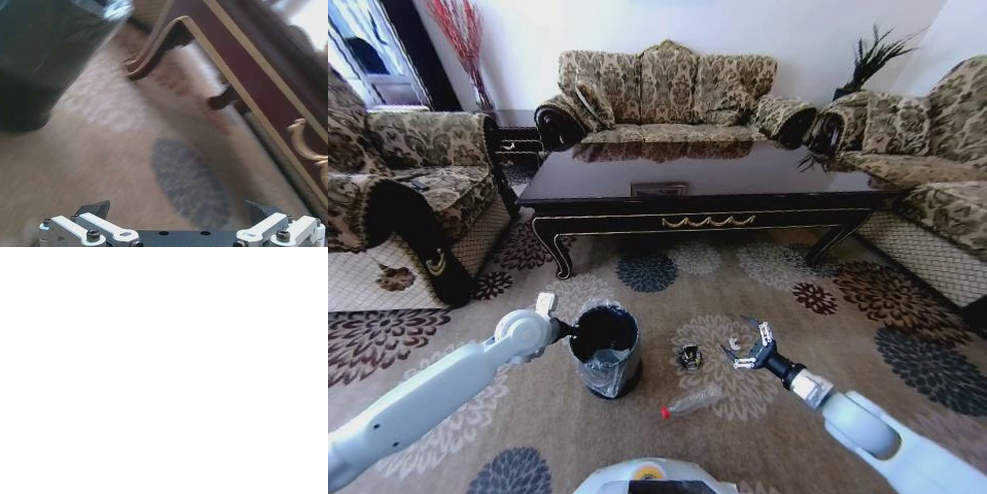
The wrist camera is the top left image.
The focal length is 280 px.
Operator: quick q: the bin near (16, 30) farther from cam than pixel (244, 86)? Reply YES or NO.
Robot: NO
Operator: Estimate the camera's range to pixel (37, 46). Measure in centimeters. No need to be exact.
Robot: 43cm
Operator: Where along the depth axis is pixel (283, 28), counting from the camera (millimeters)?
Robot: 734mm
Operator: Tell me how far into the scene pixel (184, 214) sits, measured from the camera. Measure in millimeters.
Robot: 770mm
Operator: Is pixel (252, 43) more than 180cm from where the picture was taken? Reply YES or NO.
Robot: NO
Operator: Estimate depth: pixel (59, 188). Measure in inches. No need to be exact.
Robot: 21in
